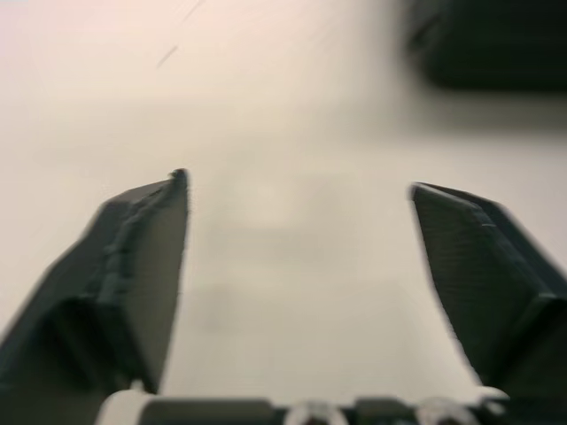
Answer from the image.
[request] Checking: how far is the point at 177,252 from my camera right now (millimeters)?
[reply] Maybe 84 millimeters.
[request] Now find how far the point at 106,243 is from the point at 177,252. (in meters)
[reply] 0.023 meters
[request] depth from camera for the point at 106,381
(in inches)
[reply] Close to 2.5 inches.
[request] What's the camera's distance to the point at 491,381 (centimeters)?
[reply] About 6.8 centimeters from the camera.
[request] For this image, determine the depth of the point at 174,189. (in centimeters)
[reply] 8.7 centimeters.
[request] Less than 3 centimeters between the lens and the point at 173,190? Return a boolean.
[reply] False
